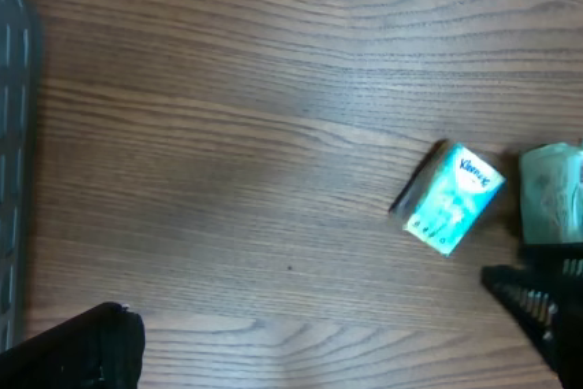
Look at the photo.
Estimate how far from the lens the teal packet at 455,185 is. Answer: 324 mm
Which way to the teal packet at 455,185 from the tool tip, left or right? Answer: right
